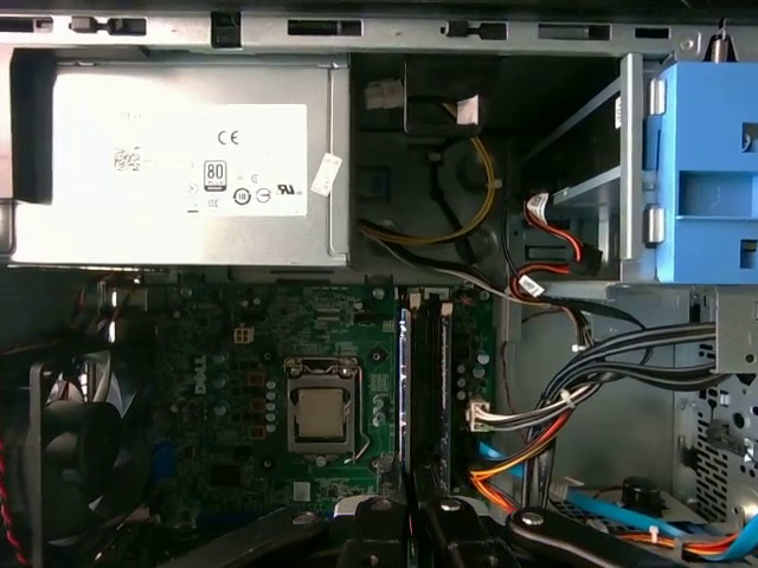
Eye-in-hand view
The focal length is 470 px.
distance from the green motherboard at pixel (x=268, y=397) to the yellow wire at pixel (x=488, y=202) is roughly 19.0 centimeters
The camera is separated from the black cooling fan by 21.8 centimeters.
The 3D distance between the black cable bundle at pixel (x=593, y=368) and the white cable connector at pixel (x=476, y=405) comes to 7.6 centimeters.
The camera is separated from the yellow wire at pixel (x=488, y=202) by 27.9 centimeters.
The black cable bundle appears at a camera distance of 26.5 centimeters.
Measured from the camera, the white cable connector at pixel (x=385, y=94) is 24.2 centimeters away.
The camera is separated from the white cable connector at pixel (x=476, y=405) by 30.2 centimeters.
